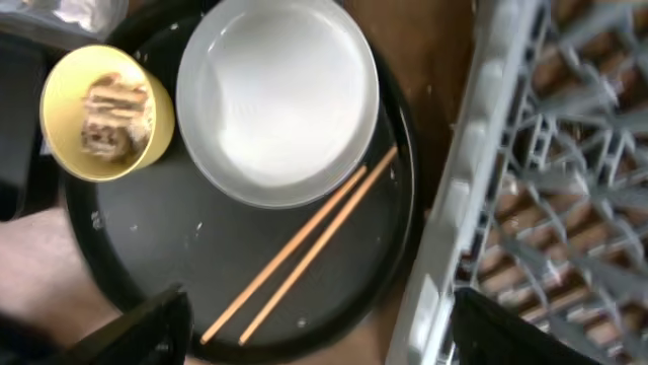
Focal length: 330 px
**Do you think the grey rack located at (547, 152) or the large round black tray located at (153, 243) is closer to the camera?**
Should be the grey rack.

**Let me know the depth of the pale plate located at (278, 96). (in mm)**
Roughly 300 mm.

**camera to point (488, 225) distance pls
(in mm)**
Point (488, 225) sits about 268 mm away.

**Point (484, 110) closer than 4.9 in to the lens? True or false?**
false

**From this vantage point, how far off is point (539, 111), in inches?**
Approximately 10.1 in.

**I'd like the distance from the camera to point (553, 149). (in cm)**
It's roughly 26.0 cm from the lens.

